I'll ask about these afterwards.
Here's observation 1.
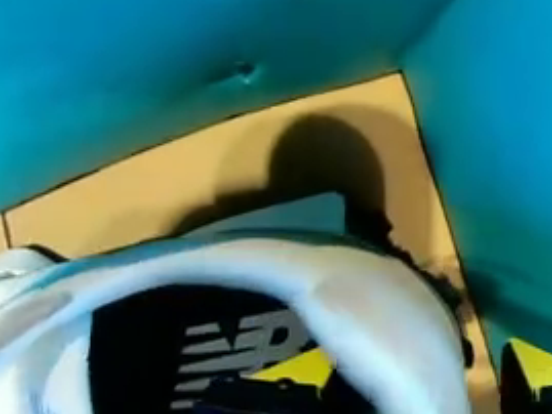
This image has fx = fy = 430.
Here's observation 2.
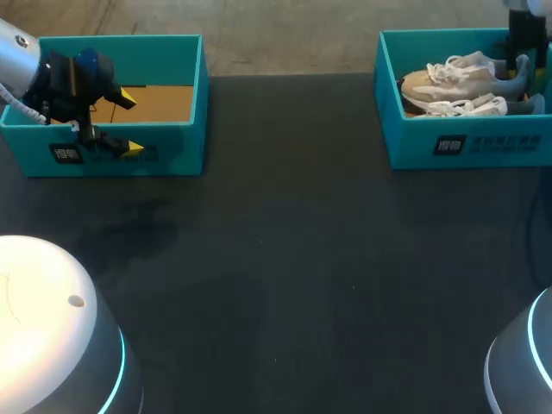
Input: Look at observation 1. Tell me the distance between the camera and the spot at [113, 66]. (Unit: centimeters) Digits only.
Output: 10.5
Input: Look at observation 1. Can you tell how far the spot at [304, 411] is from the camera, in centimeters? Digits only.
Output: 8.0
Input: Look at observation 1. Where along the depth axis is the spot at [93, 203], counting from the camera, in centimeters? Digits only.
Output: 18.8
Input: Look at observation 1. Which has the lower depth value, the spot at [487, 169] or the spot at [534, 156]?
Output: spot at [534, 156]
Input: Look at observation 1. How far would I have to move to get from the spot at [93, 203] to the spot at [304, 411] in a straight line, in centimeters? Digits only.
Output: 14.6
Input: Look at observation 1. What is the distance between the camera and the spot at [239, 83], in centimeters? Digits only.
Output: 14.5
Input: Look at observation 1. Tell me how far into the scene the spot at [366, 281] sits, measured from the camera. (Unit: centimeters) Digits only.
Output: 9.5
